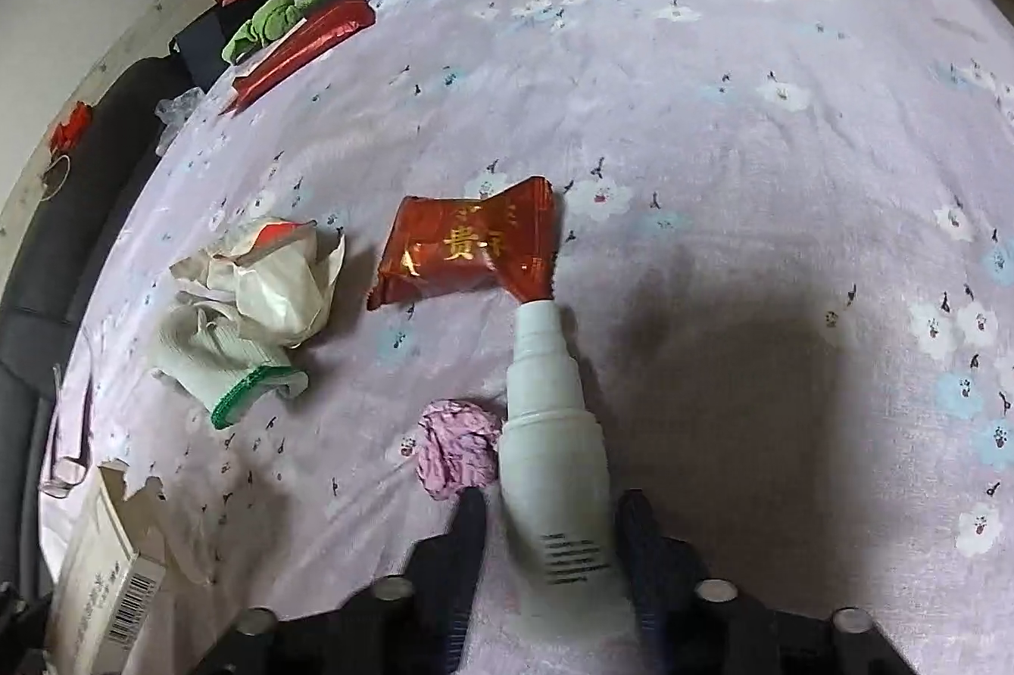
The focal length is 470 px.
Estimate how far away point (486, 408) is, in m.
0.155
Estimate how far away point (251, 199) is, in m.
0.251
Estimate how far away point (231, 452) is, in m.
0.187
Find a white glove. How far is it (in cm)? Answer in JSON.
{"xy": [240, 343], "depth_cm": 14.3}
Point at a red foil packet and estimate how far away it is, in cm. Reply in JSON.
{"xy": [467, 253], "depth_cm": 14.3}
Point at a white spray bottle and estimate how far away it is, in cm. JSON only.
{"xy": [558, 465], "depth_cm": 11.3}
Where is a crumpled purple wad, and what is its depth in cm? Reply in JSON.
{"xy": [457, 449], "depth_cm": 14.0}
